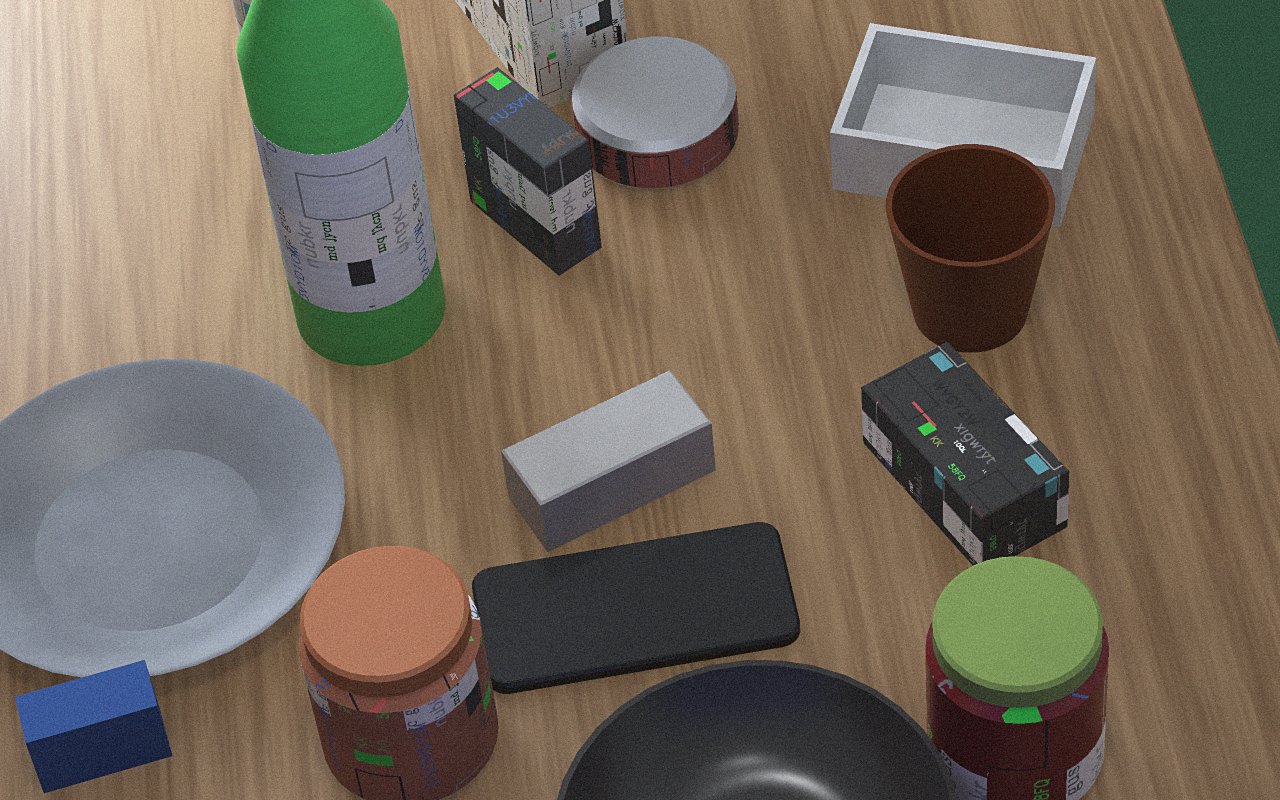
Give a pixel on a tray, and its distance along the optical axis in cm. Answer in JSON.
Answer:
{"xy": [958, 104], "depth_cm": 181.4}

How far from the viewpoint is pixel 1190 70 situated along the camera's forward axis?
267.0 centimetres

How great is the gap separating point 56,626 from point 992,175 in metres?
0.500

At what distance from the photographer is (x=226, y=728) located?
5.226 ft

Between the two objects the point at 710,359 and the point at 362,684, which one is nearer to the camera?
the point at 362,684

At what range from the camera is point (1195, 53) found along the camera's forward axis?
268.2cm

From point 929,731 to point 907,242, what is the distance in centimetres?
25.5

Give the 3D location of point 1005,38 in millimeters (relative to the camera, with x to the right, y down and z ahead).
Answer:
(194, -192, 1848)

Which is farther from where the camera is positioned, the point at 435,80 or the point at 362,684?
the point at 435,80

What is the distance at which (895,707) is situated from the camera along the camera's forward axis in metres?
1.530

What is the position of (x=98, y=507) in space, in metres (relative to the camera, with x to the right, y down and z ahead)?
(-0.261, 0.052, 1.679)

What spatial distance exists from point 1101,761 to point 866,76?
42.7 cm

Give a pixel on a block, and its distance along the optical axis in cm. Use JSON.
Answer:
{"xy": [93, 726], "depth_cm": 155.2}

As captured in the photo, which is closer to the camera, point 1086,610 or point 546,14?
point 1086,610

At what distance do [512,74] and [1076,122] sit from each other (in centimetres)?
30.9

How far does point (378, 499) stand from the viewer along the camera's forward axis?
65.91 inches

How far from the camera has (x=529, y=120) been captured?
5.650 ft

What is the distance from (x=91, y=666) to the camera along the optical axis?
1596mm

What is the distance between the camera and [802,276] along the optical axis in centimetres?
174.8
